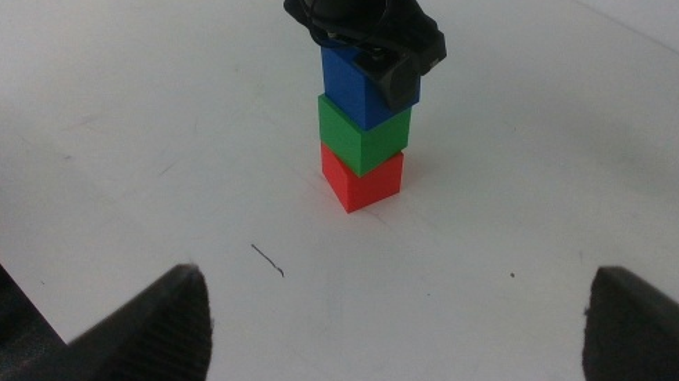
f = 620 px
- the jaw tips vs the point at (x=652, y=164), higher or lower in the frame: Lower.
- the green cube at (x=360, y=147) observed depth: 44 cm.
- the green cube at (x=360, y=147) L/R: Left.
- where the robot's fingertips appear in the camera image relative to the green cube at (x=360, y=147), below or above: Below.
